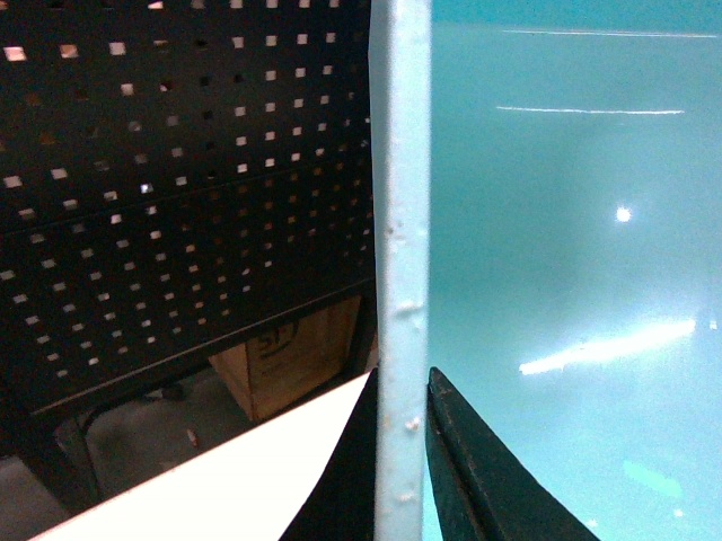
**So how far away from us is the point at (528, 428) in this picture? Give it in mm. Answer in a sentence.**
From the lens, the point at (528, 428) is about 152 mm away.

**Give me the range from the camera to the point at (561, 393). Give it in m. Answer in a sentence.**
The point at (561, 393) appears at a camera distance of 0.158 m.

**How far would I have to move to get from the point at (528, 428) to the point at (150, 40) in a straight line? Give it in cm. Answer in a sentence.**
The direct distance between the point at (528, 428) and the point at (150, 40) works out to 42.3 cm.

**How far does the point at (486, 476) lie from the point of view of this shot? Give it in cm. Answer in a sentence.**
The point at (486, 476) appears at a camera distance of 6.9 cm.

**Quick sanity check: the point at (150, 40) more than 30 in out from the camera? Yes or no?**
no

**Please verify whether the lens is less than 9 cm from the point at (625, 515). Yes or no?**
no

